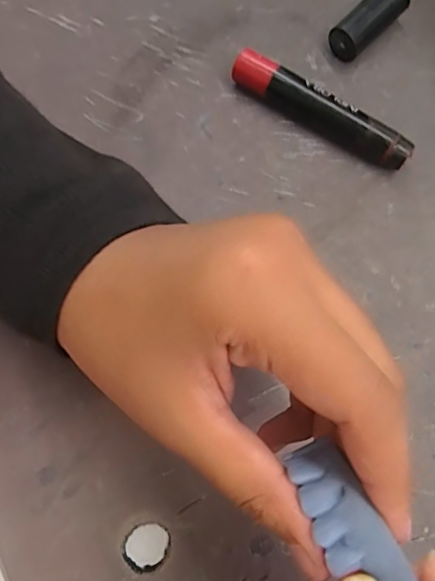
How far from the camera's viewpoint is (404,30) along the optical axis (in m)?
0.24

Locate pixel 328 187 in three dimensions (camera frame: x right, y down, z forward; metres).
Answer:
(0.052, -0.048, 0.223)

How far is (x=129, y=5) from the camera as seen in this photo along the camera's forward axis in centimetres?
24.7

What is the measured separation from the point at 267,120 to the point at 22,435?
18.0 centimetres

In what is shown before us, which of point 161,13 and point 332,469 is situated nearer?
point 332,469

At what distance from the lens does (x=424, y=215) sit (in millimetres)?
219

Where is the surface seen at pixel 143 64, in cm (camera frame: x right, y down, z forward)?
(-3.7, -11.2, 24.1)

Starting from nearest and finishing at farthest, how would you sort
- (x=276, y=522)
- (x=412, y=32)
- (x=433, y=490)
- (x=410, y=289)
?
1. (x=276, y=522)
2. (x=433, y=490)
3. (x=410, y=289)
4. (x=412, y=32)

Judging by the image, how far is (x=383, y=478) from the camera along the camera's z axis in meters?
0.11

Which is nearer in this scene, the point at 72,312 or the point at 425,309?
the point at 72,312

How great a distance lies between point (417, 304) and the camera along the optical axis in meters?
0.21

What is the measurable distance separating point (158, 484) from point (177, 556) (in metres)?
0.03

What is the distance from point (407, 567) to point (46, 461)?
0.471 feet

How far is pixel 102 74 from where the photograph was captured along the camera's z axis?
0.24 metres

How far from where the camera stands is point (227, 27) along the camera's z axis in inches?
9.60

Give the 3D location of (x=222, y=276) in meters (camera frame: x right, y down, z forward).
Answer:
(0.001, -0.003, 0.114)

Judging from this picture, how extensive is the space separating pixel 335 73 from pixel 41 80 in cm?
14.6

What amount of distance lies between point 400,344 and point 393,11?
0.16 m

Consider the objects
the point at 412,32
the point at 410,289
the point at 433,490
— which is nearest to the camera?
the point at 433,490

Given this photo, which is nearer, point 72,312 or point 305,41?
point 72,312

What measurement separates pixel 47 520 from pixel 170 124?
18.3 cm

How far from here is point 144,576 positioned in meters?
0.19

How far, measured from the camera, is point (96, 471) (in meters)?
0.20
